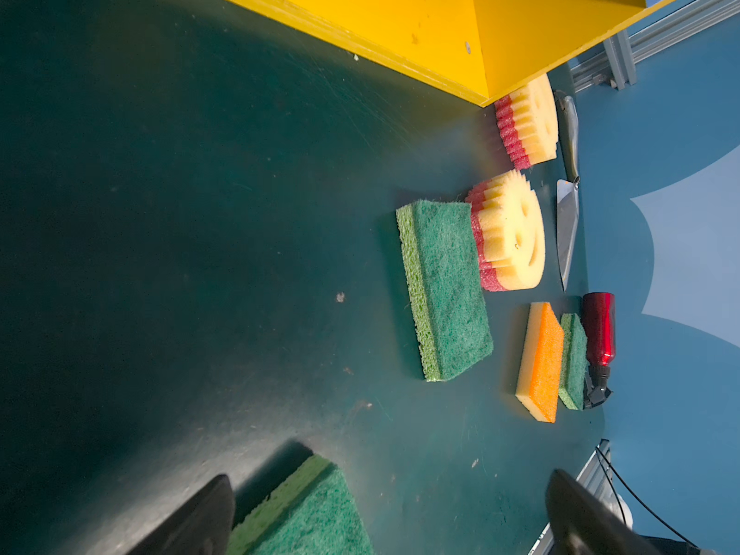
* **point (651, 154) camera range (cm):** 58
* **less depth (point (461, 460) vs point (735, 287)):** point (461, 460)
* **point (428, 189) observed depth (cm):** 25
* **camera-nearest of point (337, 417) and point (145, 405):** point (145, 405)
